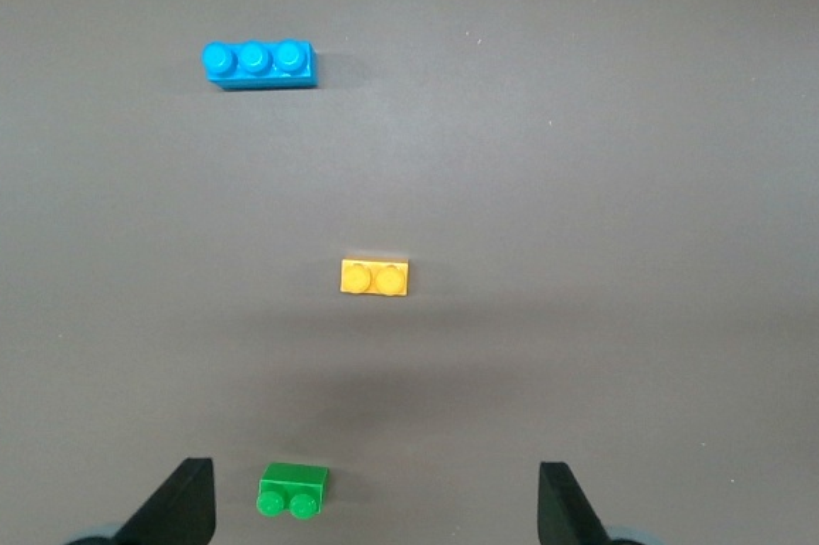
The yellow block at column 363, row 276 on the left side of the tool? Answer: Yes.
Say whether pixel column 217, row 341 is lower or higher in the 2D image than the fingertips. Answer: Higher.
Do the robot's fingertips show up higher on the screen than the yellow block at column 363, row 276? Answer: No.
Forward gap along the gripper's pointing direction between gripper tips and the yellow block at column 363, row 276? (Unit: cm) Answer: 35.5 centimetres.
